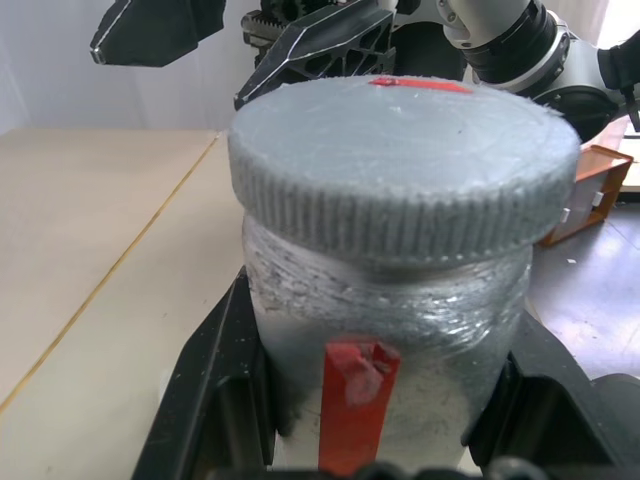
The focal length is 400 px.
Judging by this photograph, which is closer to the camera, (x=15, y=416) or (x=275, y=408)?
(x=275, y=408)

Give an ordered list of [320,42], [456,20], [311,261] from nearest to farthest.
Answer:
[311,261], [320,42], [456,20]

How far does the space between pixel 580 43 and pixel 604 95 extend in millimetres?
41

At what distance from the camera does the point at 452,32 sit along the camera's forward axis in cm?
24.2

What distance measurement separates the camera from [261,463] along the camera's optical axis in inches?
2.64

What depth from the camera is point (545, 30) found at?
248mm

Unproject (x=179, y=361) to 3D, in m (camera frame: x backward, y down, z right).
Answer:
(-0.062, 0.019, -0.022)

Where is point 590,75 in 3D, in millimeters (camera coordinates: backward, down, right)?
(-269, -115, 186)

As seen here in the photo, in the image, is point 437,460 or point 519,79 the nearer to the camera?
point 437,460

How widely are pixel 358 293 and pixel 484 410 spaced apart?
0.110ft

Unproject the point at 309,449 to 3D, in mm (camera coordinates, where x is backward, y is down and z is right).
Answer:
(-68, 36, -2)

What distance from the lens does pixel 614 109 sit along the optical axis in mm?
274

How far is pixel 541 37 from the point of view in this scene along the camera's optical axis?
249mm

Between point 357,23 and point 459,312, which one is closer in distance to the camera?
point 459,312

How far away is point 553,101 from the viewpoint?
276mm

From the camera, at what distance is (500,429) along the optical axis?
65 millimetres

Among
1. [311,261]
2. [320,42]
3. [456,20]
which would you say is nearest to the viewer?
[311,261]

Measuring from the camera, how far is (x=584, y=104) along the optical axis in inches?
10.69

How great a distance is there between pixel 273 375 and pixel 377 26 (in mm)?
94

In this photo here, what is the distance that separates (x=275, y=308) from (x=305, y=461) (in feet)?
0.11

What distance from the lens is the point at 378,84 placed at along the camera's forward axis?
6.8 centimetres

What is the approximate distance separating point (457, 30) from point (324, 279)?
0.25 m
